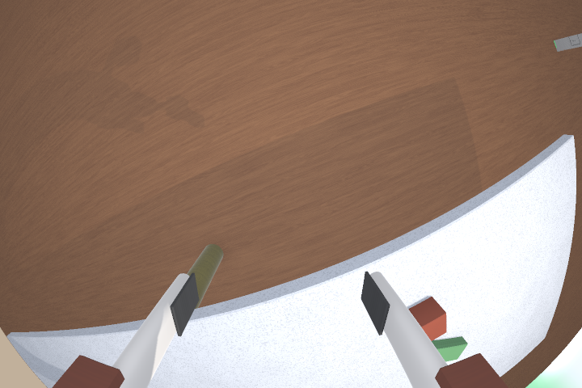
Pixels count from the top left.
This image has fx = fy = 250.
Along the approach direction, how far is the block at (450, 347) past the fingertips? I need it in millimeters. ~80 mm.
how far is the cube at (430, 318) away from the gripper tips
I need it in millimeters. ~219 mm.
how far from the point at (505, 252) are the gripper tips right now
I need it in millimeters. ~356 mm.
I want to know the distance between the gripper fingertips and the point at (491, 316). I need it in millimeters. ~418 mm.
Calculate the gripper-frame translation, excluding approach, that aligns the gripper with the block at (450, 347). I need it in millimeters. 262 mm right / 190 mm down.
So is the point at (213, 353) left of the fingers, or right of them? Left.
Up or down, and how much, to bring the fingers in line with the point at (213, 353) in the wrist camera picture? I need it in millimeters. 184 mm down.
